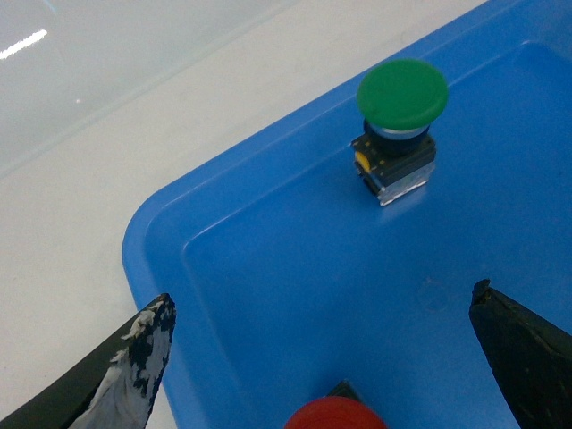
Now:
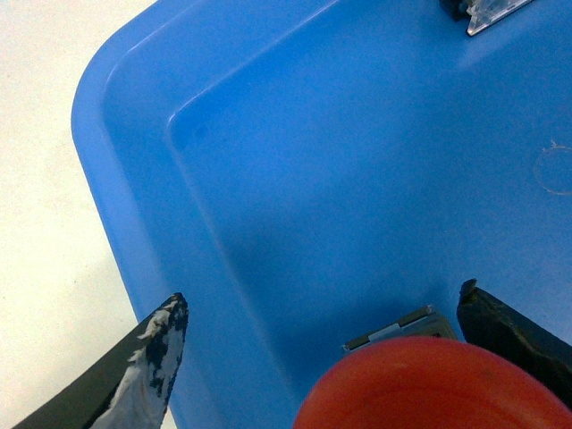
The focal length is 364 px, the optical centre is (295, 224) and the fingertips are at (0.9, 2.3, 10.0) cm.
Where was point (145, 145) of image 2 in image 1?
[168, 263]
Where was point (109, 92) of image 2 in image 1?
[149, 231]
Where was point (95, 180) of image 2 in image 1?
[134, 284]
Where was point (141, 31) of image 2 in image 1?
[177, 191]
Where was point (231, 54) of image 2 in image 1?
[231, 205]
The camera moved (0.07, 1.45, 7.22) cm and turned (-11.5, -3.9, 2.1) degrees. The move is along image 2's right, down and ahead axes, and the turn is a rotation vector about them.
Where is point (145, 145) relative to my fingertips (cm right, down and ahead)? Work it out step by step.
Match in image 1: (168, 263)
Lens distortion: small
Without the rotation = (168, 263) rotated by (11.5, 3.9, -2.1) degrees = (196, 194)
Disparity in x = 196 - 145 = 51 px
Pixels from centre = 196 - 295 = -99 px
Depth = (focal length * move right - pixels from centre * move ahead) / disparity = (364 * 0.07 - (-99) * 7.22) / 51 = (25.48 - (-714.78)) / 51 = 740.26 / 51 = 14.5 cm
Right of the camera = (x - centre x) * depth / focal length = (145 - 295) * 14.5 / 364 = -6.0 cm
Down from the camera = (y - centre y) * depth / focal length = (145 - 224) * 14.5 / 364 = -3.1 cm
Offset = (right, down, depth) - fingertips = (-6.0, -3.1, 14.5) - (0.9, 2.3, 10.0) = (-6.9, -5.4, 4.5) cm
Between the fingers? no
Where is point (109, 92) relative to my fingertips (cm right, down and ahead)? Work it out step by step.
Match in image 1: (149, 231)
Lens distortion: small
Without the rotation = (149, 231) rotated by (11.5, 3.9, -2.1) degrees = (174, 163)
Disparity in y = 163 - 92 = 71 px
Pixels from centre = 163 - 224 = -61 px
Depth = (focal length * move down - pixels from centre * move ahead) / disparity = (364 * 1.45 - (-61) * 7.22) / 71 = (527.8 - (-440.42)) / 71 = 968.22 / 71 = 13.6 cm
Right of the camera = (x - centre x) * depth / focal length = (109 - 295) * 13.6 / 364 = -6.9 cm
Down from the camera = (y - centre y) * depth / focal length = (92 - 224) * 13.6 / 364 = -4.9 cm
Offset = (right, down, depth) - fingertips = (-6.9, -4.9, 13.6) - (0.9, 2.3, 10.0) = (-7.8, -7.2, 3.6) cm
Between the fingers? no
